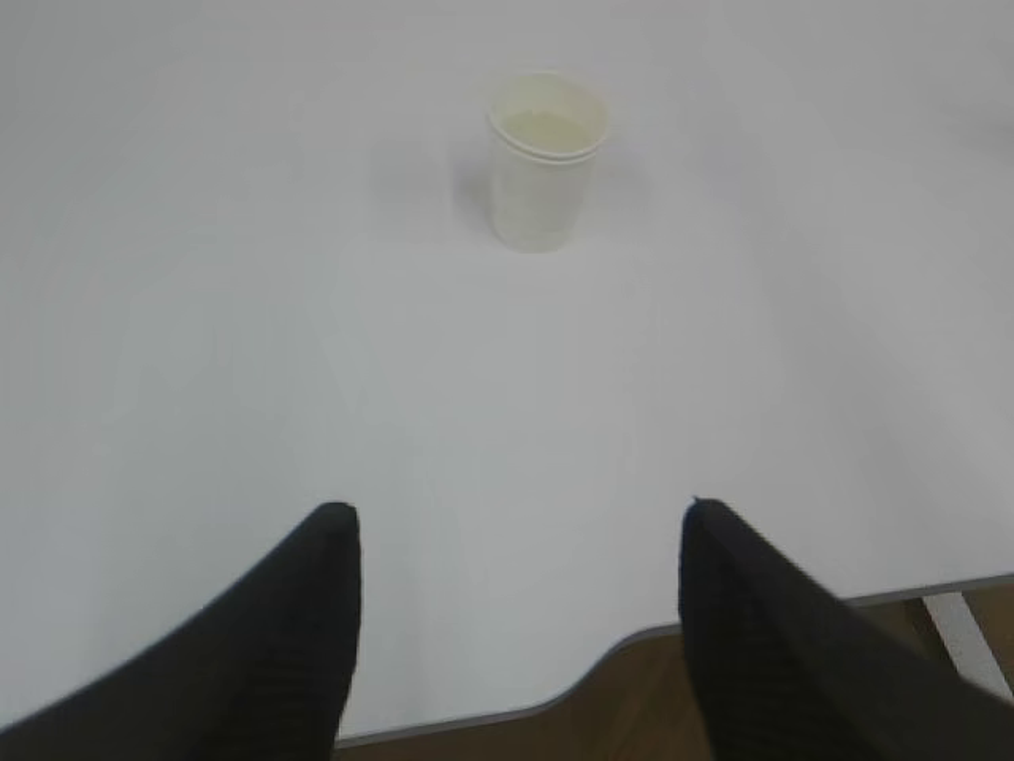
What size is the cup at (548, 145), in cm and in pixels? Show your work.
Real size ~ 10.1 cm
Edge pixels: (548, 73), (548, 249)
Size in pixels = 249 - 73 = 176 px
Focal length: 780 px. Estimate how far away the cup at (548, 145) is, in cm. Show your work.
Depth = focal length * real size / size in pixels = 780 * 10.1 / 176 = 44.8 cm
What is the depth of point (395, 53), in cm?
59.0
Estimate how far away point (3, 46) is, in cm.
55.2
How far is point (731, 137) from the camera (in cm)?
56.3
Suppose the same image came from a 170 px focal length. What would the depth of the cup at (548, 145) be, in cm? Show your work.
Depth = focal length * real size / size in pixels = 170 * 10.1 / 176 = 9.8 cm
